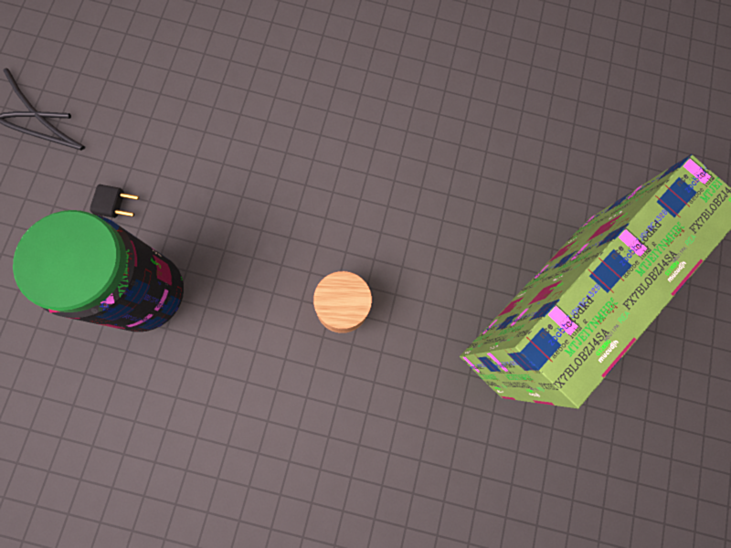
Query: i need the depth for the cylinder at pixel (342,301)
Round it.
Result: 46 cm
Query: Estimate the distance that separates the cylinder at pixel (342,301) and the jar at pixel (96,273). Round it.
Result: 21 cm
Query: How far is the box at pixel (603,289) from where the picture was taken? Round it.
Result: 35 cm
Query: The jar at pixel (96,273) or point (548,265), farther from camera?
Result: point (548,265)
